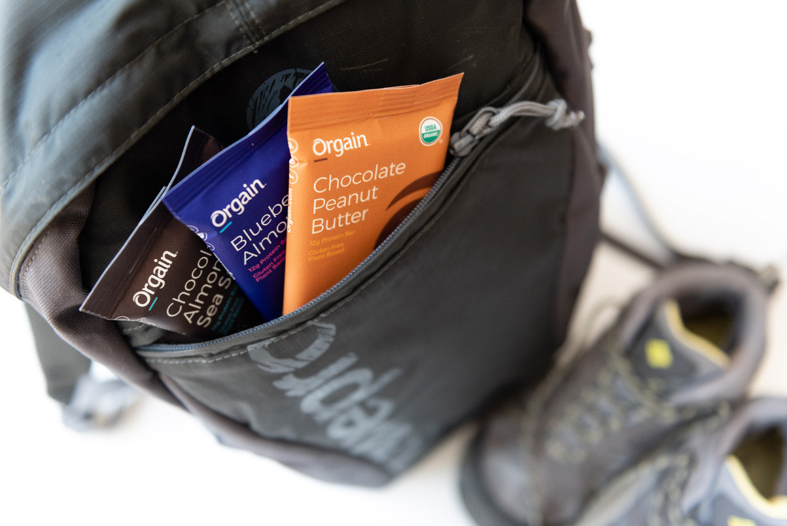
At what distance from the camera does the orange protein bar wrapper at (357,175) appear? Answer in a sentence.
It's about 21.1 centimeters away.
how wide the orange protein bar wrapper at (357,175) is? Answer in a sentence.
It's about 4.8 centimeters across.
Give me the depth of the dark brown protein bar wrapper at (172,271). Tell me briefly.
Depth: 20.5 centimeters.
